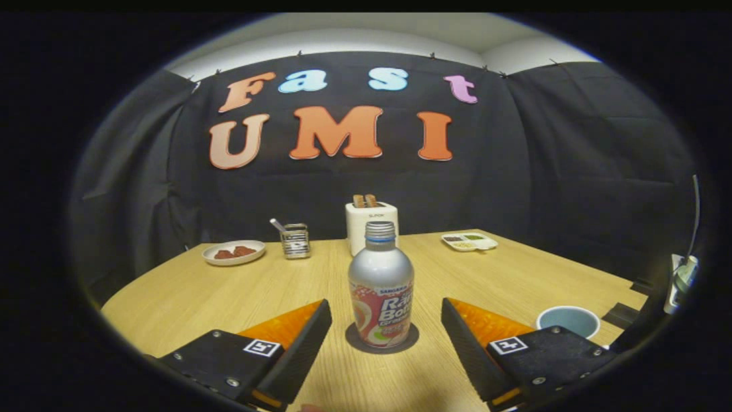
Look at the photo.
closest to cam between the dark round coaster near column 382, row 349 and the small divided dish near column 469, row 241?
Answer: The dark round coaster is closer to the camera.
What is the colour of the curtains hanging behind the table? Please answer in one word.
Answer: Black
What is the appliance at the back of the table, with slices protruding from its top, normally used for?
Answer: Toasting bread
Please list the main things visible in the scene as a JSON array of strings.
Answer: ["bottle", "toaster", "plate with food", "jar with a utensil", "divided dish", "bowl", "table", "curtains", "letters", "gripper fingers"]
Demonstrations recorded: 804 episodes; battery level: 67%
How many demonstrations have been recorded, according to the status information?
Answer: A total of 804 episodes have been recorded.
